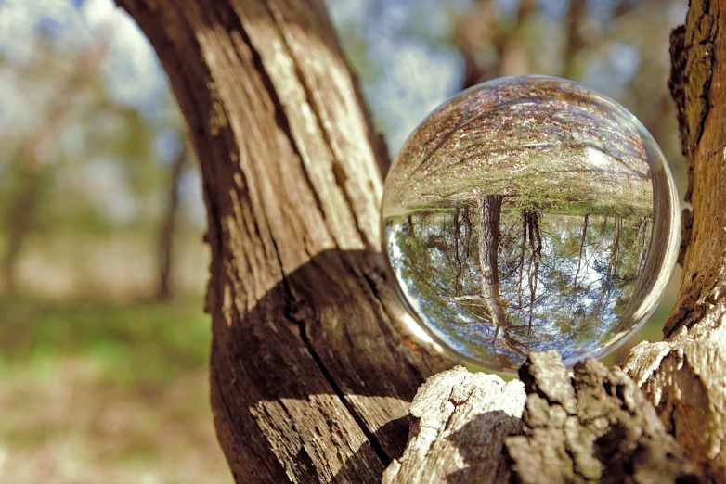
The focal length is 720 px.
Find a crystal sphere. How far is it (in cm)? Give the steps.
Location: (529, 223)
Edge pixels: (384, 235), (677, 210)
Apparent size = sqrt((677 - 384)^2 + (235 - 210)^2) = 294 px
Real size: about 8.0 cm
Distance from the camera = focal length * real size / apparent size = 720 * 8.0 / 294 = 19.6 cm
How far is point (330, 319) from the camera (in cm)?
23.8
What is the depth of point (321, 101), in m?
0.282
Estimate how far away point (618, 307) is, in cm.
19.7
